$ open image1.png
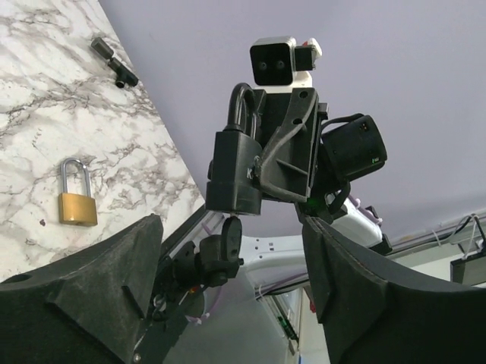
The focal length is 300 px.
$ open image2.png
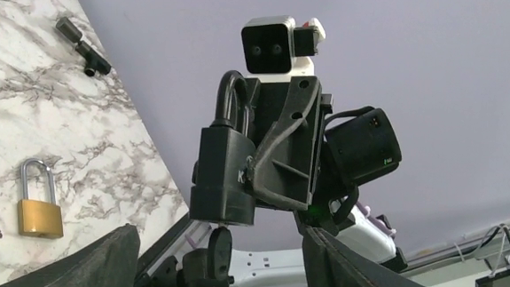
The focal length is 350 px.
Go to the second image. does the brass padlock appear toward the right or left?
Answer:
left
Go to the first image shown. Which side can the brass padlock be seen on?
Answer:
left
